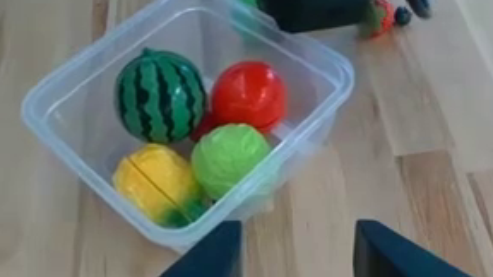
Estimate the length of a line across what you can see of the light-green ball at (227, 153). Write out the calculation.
Real size ~ 4.9 cm
Edge pixels: (197, 180), (256, 130)
Size in pixels = sqrt((256 - 197)**2 + (180 - 130)**2) = 77 px
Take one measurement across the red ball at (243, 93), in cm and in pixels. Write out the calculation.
Real size ~ 5.0 cm
Edge pixels: (213, 88), (284, 101)
Size in pixels = sqrt((284 - 213)**2 + (101 - 88)**2) = 72 px
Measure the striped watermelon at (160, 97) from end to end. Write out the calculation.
Real size ~ 6.3 cm
Edge pixels: (154, 143), (167, 51)
Size in pixels = sqrt((167 - 154)**2 + (143 - 51)**2) = 93 px
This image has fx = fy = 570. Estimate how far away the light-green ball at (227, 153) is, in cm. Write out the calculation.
Distance = focal length * real size / size in pixels = 570 * 4.9 / 77 = 36.3 cm
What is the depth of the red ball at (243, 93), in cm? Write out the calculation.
Distance = focal length * real size / size in pixels = 570 * 5.0 / 72 = 39.6 cm
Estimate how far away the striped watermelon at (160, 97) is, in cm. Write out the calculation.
Distance = focal length * real size / size in pixels = 570 * 6.3 / 93 = 38.6 cm
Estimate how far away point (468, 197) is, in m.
0.375
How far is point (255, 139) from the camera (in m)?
0.361
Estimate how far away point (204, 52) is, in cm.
46.7
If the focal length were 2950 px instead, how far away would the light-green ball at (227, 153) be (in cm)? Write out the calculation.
Distance = focal length * real size / size in pixels = 2950 * 4.9 / 77 = 187.7 cm
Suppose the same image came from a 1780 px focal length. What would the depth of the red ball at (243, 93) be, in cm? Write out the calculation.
Distance = focal length * real size / size in pixels = 1780 * 5.0 / 72 = 123.6 cm
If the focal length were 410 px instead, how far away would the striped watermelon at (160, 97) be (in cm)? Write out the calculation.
Distance = focal length * real size / size in pixels = 410 * 6.3 / 93 = 27.8 cm
